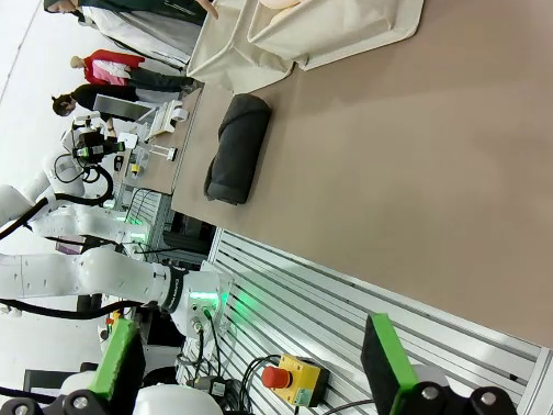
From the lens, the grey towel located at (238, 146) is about 72.2 cm away.
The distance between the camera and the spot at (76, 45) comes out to 373.4 cm.
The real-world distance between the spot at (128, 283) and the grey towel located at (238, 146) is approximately 47.4 cm.
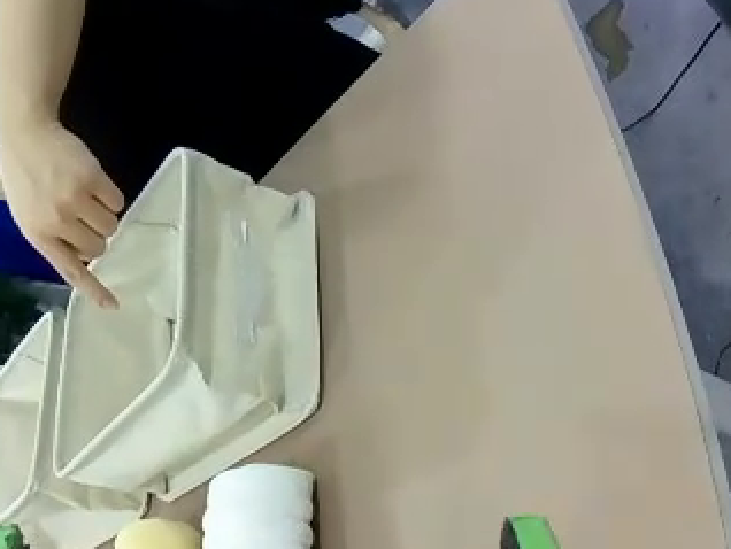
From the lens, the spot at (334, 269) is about 68.9 cm away.
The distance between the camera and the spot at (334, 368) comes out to 64.5 cm.
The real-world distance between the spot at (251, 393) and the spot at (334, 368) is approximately 6.9 cm.
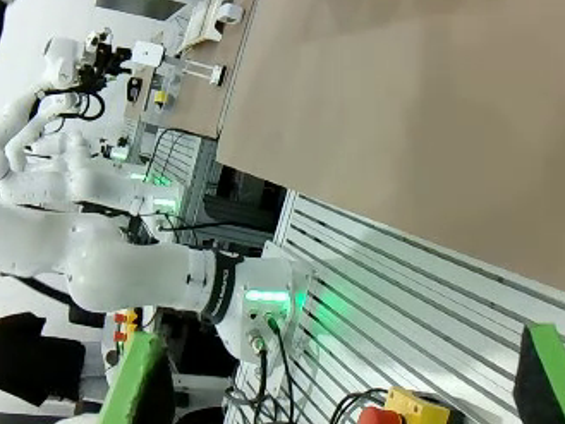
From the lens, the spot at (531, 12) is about 46.7 cm away.
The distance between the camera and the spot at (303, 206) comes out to 115.1 cm.
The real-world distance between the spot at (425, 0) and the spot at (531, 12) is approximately 17.9 cm.
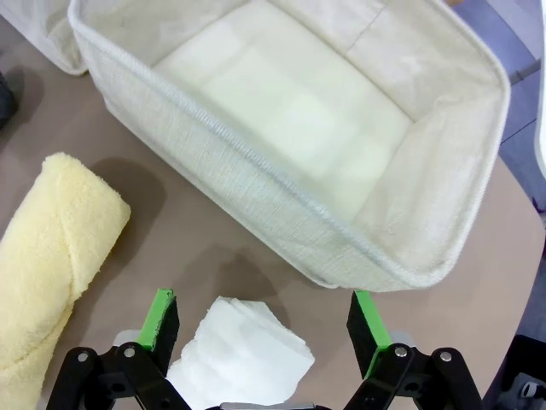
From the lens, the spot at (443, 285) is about 28.3 cm away.
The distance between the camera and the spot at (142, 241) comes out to 23.2 cm.
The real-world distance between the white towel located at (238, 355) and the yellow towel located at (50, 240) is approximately 14.0 cm.
